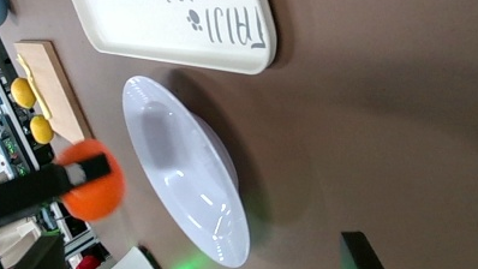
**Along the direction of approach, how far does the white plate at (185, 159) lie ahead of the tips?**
Estimated 351mm.

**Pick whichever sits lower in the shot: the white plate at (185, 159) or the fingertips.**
The fingertips are lower in the shot.

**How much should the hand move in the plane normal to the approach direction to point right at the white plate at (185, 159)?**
Shift 41mm left and 81mm down.

